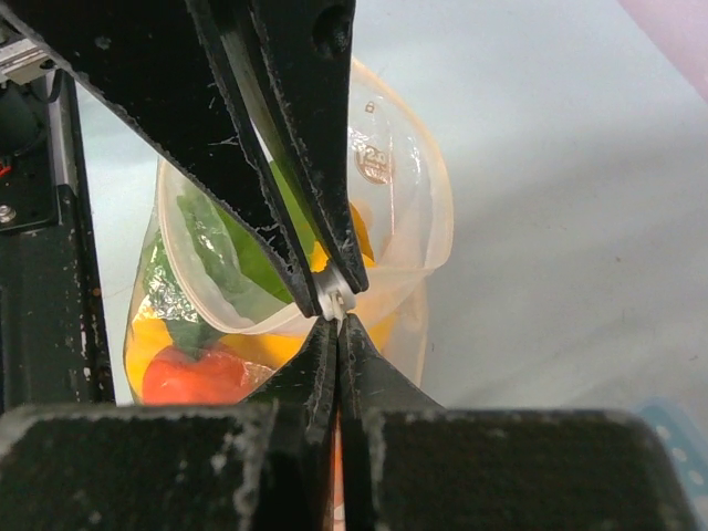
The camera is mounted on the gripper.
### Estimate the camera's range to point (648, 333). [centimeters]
Roughly 42.7 centimeters.

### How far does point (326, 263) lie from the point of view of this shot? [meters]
0.131 meters, roughly.

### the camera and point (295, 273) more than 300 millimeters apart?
no

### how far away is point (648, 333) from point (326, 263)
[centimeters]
Estimated: 40.5 centimeters.

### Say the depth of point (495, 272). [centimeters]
43.3 centimeters.

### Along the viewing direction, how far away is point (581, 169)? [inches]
Depth: 20.1 inches.

